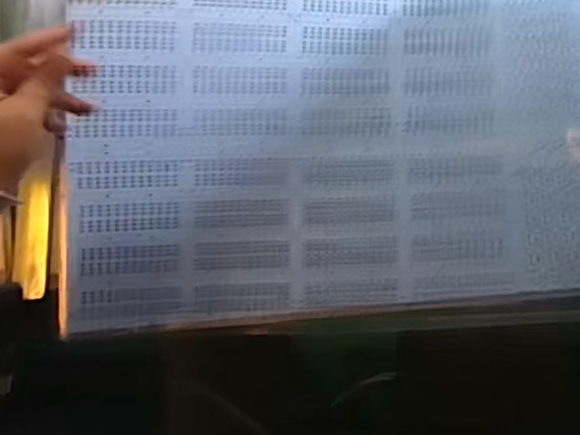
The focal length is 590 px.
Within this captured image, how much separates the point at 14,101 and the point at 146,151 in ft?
0.344

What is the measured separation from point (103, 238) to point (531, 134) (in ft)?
1.145

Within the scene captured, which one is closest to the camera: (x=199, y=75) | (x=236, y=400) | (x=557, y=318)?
(x=557, y=318)

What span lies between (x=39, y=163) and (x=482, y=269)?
37.1cm

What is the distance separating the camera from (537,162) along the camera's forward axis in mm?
456

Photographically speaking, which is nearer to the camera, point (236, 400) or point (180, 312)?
point (180, 312)

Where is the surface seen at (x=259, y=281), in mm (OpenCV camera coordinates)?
(-24, 51, 502)

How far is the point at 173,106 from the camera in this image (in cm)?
47.3

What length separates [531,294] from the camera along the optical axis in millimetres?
432

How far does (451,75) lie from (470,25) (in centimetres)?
4.7

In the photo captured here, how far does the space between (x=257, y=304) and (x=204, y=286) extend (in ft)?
0.149

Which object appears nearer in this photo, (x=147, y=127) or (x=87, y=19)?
(x=87, y=19)

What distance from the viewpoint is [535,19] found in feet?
1.518

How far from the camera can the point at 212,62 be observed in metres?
0.470

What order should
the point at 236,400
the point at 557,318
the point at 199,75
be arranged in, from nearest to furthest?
the point at 557,318 → the point at 199,75 → the point at 236,400

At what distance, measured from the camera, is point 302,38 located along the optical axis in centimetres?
47.8

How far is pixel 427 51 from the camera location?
48.6 centimetres

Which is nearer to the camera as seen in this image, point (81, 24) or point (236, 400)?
point (81, 24)

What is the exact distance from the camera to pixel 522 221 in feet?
1.484

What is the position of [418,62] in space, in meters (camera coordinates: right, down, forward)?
(0.111, -0.133, 0.487)

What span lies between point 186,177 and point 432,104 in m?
0.213

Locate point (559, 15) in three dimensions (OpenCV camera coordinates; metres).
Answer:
(0.223, -0.166, 0.454)

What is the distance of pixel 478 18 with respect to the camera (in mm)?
478
